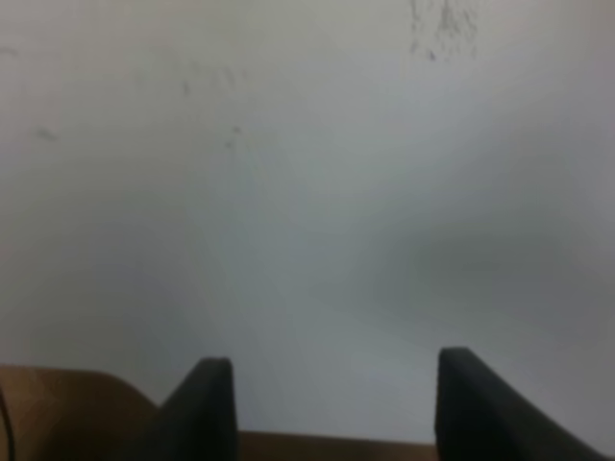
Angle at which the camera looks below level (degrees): 77°
